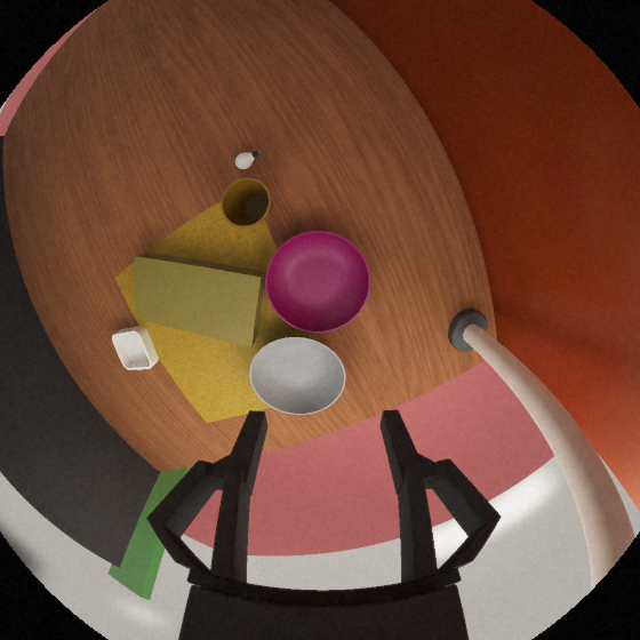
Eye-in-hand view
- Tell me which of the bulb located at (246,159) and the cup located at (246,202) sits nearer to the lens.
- The bulb
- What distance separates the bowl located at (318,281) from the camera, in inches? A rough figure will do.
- About 15 in
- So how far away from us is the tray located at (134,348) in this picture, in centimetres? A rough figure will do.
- About 43 cm
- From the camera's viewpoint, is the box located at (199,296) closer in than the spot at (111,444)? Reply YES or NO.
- YES
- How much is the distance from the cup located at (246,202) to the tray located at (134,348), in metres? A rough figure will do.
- About 0.41 m
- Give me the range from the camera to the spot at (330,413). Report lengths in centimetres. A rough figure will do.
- About 49 cm
